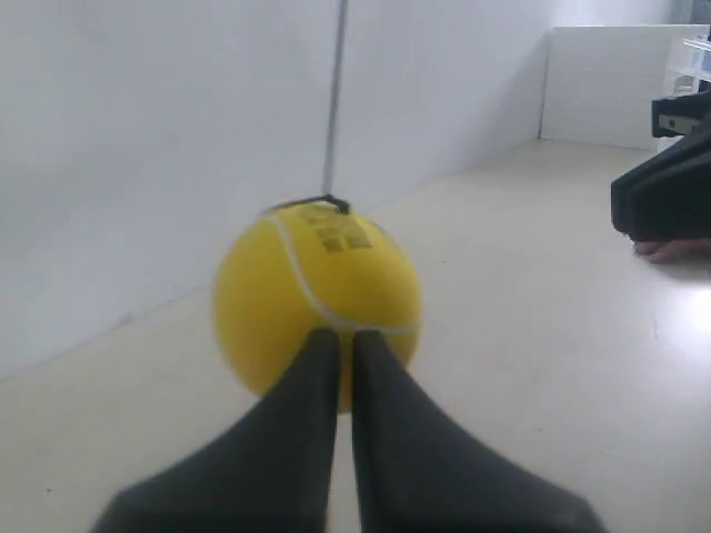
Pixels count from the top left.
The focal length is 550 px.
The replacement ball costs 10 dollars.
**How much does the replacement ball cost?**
10 dollars

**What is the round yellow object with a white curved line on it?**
It is a tennis ball.

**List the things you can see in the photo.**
A yellow tennis ball, a thin cord, dark gripper fingers, a black object at the right edge, a pale surface and a whitish wall.

**What's farther from the viewpoint: the point at pixel <617, 82> or the spot at pixel <449, 294>? Tell me briefly.**
Probably the point at pixel <617, 82>.

**Range to the ball at pixel <318, 290>? Answer in a sentence.**
It's roughly 0.131 m from the lens.

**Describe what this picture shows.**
A yellow tennis ball hangs from a thin cord just beyond the dark fingers of a gripper, with a pale surface and a whitish wall behind it.

**distance camera the spot at pixel <646, 87>
Answer in a sentence.**
That's 1.063 m.

